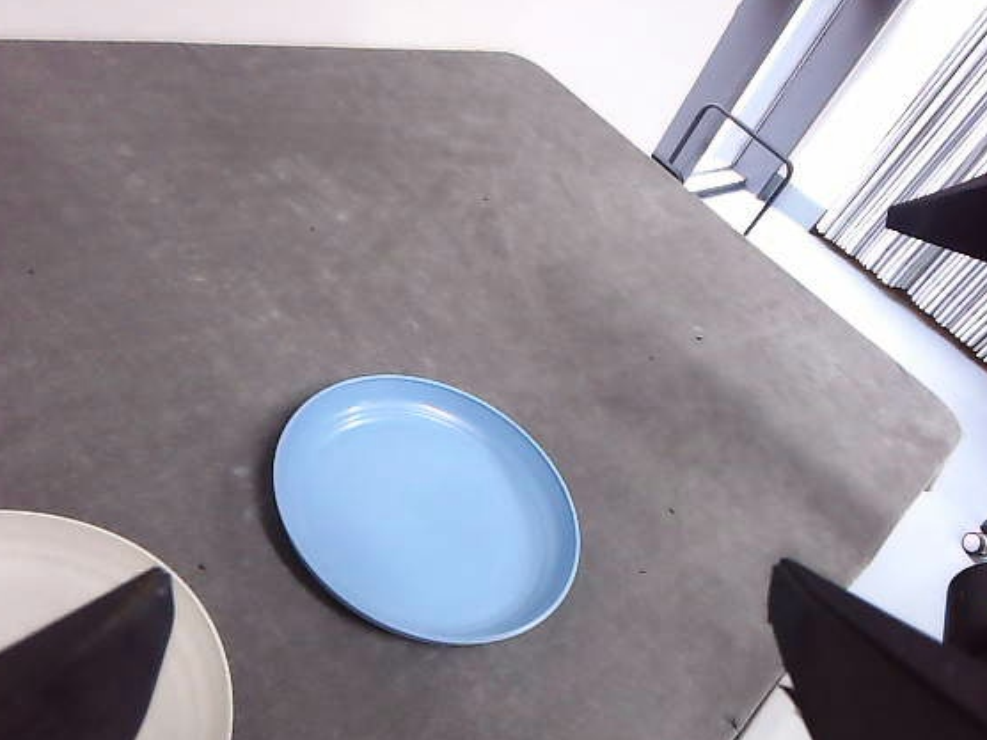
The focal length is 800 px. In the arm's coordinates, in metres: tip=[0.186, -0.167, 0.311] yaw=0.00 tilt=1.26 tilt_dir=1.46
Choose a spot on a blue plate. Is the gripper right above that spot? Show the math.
Blue plate: pixel (428, 511)
Going straight down, the gripper lands: below the image
Offset right in the image ≈ 0.065 m
Offset up in the image ≈ 0.268 m
Image right, in the arm's axes = (cos(yaw), sin(yaw)) = (cos(0.00), sin(0.00)) = (1.000, 0.000)
Image up, in the arm's axes = (-sin(yaw), cos(yaw)) = (0.000, 1.000)
Move = offset right * image right + offset up * image up = 0.065 * (1.000, 0.000) + 0.268 * (0.000, 1.000) = (0.065, 0.268) m
Target = tip + move = (0.186, -0.167) + (0.065, 0.268) = (0.251, 0.101) m
Length of the move = sqrt(0.065^2 + 0.268^2) = 0.276 m
Lined up (within 0.02 m)? 0.276 >= 0.02, so no
